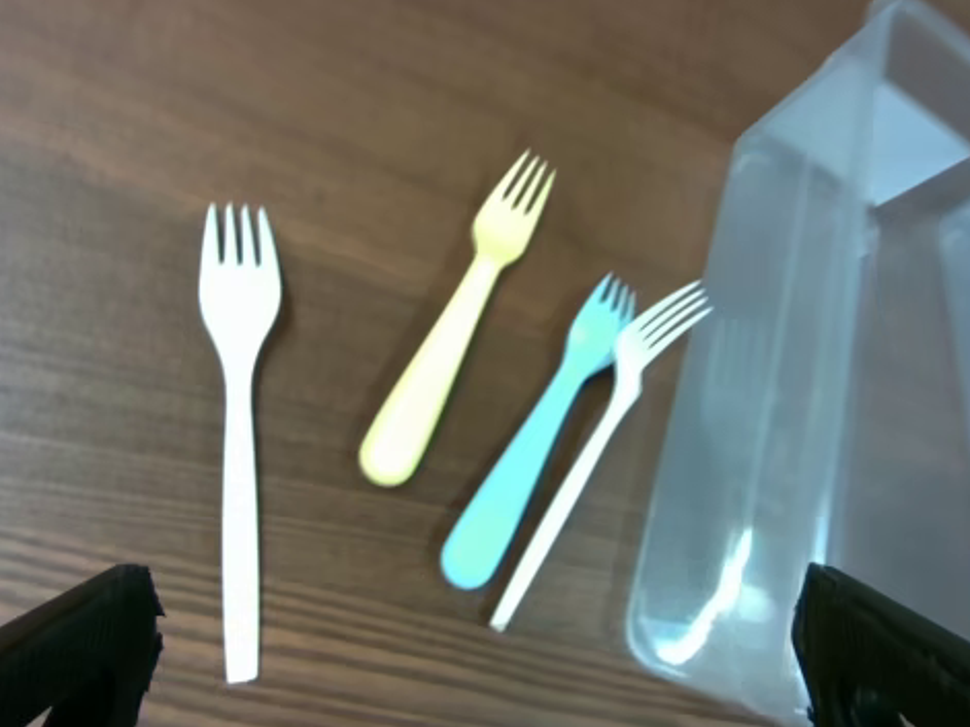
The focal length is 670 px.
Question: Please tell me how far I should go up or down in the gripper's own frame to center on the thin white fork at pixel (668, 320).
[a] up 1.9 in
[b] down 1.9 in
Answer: [b]

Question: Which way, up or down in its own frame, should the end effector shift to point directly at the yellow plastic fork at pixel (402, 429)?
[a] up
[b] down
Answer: [b]

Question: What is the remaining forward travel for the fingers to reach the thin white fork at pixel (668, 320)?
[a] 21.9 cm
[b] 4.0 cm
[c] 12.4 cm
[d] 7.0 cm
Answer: [a]

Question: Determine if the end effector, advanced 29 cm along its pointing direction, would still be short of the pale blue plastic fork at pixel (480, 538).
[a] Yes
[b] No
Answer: [b]

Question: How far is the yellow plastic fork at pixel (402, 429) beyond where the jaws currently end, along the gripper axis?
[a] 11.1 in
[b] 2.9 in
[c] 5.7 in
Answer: [c]

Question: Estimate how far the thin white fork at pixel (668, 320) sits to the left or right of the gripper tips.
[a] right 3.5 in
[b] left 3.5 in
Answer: [a]

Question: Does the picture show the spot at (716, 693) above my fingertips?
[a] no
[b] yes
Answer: [a]

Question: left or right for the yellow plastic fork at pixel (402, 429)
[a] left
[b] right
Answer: [a]

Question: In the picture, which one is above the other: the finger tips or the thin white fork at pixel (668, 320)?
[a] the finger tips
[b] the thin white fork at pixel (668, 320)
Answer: [b]

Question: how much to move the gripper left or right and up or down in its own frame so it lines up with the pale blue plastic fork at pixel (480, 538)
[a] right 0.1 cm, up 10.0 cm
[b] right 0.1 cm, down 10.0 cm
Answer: [b]

